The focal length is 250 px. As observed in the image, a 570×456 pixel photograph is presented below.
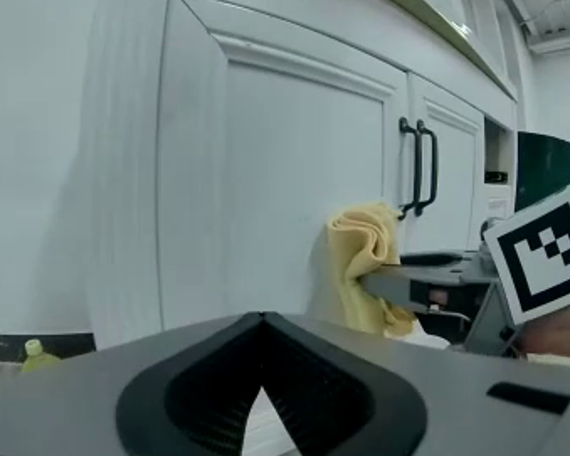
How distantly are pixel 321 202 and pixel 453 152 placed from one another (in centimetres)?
29.1

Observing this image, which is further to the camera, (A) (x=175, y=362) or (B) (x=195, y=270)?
(B) (x=195, y=270)

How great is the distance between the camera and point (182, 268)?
178 mm

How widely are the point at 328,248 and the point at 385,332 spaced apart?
11.0 centimetres

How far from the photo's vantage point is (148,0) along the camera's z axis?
0.118 metres

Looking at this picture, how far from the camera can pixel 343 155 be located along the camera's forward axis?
9.59 inches

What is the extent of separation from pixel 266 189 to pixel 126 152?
11.0cm

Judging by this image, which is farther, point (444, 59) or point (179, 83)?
point (444, 59)

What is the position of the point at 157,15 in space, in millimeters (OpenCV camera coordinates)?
(-87, -146, 125)

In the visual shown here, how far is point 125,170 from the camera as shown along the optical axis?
14.2 centimetres

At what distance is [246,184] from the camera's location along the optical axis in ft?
0.637

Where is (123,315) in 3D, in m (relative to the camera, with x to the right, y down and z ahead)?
(-0.113, 0.067, 0.161)

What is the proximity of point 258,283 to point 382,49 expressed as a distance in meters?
0.289

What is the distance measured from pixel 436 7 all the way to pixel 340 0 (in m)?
0.181

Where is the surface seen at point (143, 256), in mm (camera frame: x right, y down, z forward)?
(-97, 22, 161)

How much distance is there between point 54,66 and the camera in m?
0.383

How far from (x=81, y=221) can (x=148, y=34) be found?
13.5 cm

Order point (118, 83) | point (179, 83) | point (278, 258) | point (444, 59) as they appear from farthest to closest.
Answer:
1. point (444, 59)
2. point (278, 258)
3. point (179, 83)
4. point (118, 83)

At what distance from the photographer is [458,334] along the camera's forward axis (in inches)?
7.55

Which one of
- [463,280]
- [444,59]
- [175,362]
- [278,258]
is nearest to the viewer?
[175,362]

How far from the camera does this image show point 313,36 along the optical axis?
0.194 metres

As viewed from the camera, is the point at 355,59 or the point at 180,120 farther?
the point at 355,59

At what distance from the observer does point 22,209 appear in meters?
0.422
